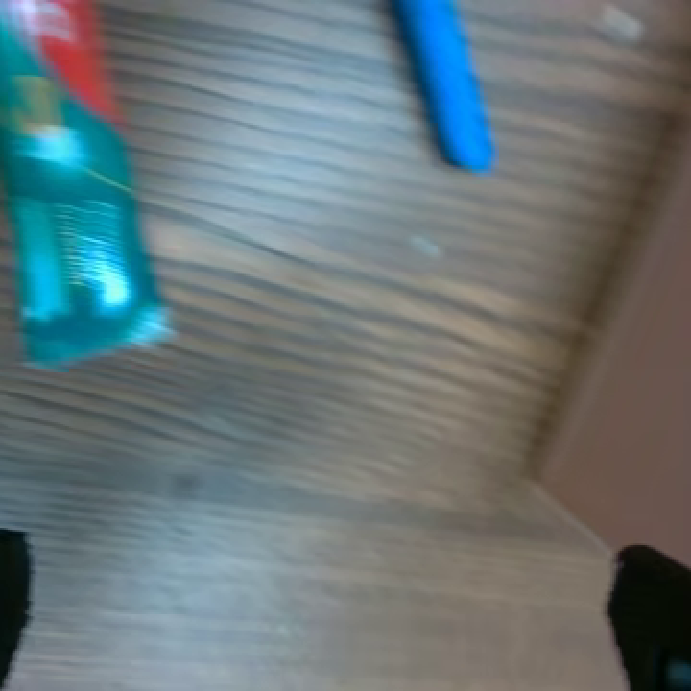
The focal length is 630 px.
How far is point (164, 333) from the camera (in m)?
0.166
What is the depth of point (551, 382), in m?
0.203
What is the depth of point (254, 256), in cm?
16.6
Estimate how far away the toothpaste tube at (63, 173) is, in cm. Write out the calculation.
Actual size ≈ 2.7 cm
Endpoints: (2, 185), (126, 162)
Apparent size = √((126 − 2)² + (185 − 162)²) = 126 px
Depth = focal length × actual size / apparent size = 630 × 2.7 / 126 = 13.5 cm
